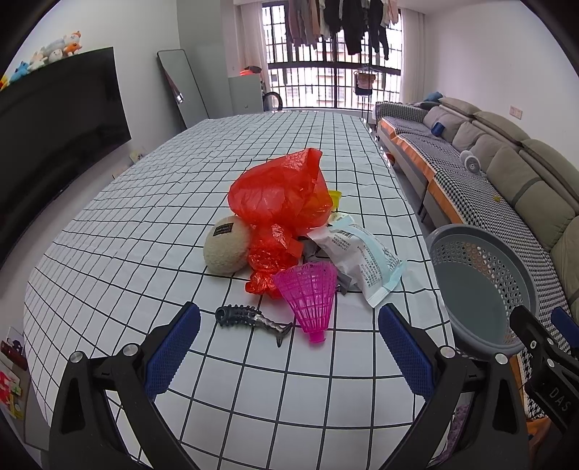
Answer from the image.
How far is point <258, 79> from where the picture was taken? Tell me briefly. It's 1.768 m away.
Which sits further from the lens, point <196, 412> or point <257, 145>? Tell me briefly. point <257, 145>
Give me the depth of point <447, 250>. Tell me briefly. The camera is 0.355 m from point <447, 250>.
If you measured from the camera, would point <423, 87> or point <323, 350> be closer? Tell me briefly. Closer: point <323, 350>
